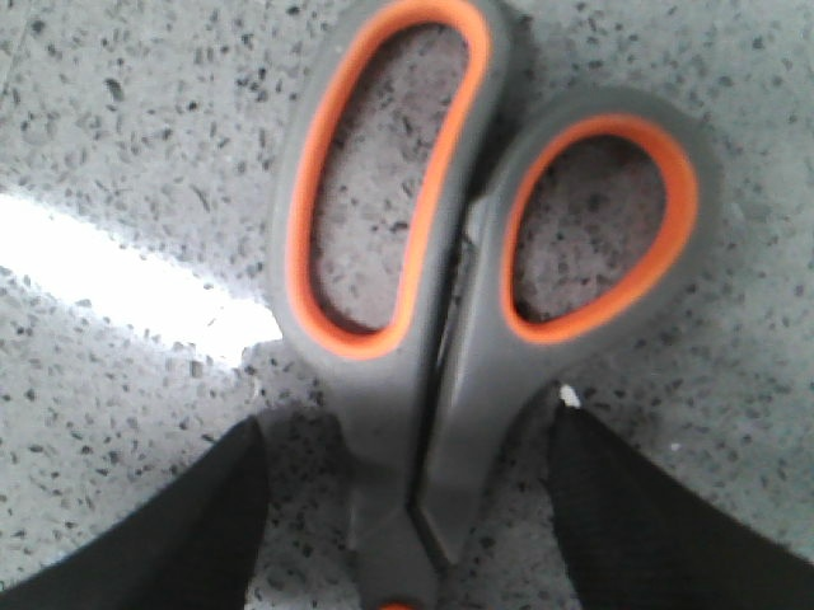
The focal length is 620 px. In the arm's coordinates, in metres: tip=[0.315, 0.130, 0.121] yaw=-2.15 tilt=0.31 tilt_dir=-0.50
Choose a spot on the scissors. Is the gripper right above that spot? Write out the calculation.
Scissors: at (425, 416)
Going straight down, the gripper lands at: (415, 460)
Offset right in the image ≈ 0.002 m
Offset up in the image ≈ 0.008 m
Image right, in the arm's axes = (cos(yaw), sin(yaw)) = (cos(-2.15), sin(-2.15)) = (-0.547, -0.837)
Image up, in the arm's axes = (-sin(yaw), cos(yaw)) = (0.837, -0.547)
Move = offset right · image right + offset up · image up = 0.002 · (-0.547, -0.837) + 0.008 · (0.837, -0.547) = (0.006, -0.006) m
Target = tip + move = (0.315, 0.130) + (0.006, -0.006) = (0.321, 0.124) m
Length of the move = √(0.006² + (-0.006)²) = 0.008 m
Lined up (within 0.02 m)? 0.008 < 0.02, so yes
